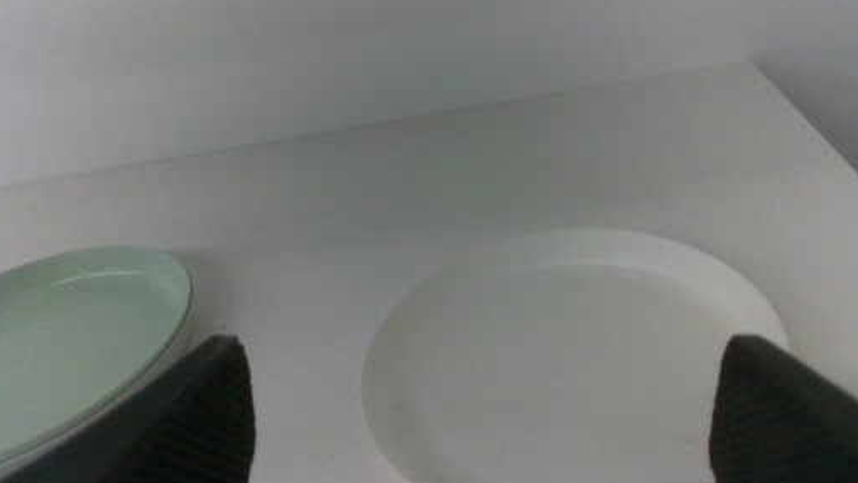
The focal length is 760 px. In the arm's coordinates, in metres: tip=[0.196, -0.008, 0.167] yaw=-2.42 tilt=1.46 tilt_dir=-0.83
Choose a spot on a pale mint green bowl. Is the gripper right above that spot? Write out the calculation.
Pale mint green bowl: pixel (43, 341)
Spot straight below the gripper: below the image
Offset right in the image ~ -0.271 m
Offset up in the image ~ 0.269 m
Image right, in the arm's axes = (cos(yaw), sin(yaw)) = (cos(-2.42), sin(-2.42)) = (-0.751, -0.661)
Image up, in the arm's axes = (-sin(yaw), cos(yaw)) = (0.661, -0.751)
Move = offset right * image right + offset up * image up = -0.271 * (-0.751, -0.661) + 0.269 * (0.661, -0.751) = (0.381, -0.023) m
New position = tip + move = (0.196, -0.008) + (0.381, -0.023) = (0.577, -0.031) m
Length of the move = sqrt(0.381**2 + (-0.023)**2) = 0.382 m
Lined up (within 0.02 m)? 0.382 >= 0.02, so no
